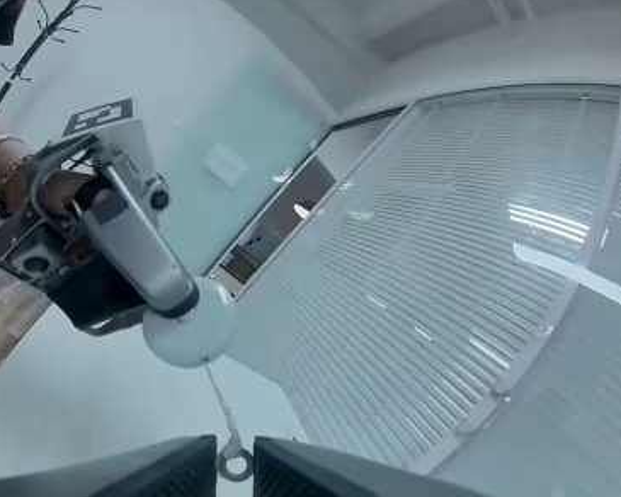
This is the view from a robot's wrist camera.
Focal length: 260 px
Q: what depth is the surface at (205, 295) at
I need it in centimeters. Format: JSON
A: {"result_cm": 12.6}
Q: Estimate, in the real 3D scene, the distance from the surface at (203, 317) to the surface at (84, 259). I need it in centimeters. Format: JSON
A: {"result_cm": 10.8}
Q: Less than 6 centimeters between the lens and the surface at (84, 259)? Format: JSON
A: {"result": false}
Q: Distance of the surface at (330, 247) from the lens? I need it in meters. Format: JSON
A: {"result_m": 1.045}
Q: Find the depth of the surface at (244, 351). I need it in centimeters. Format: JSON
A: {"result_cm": 90.6}
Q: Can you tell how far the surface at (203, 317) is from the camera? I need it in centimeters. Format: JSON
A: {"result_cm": 11.9}
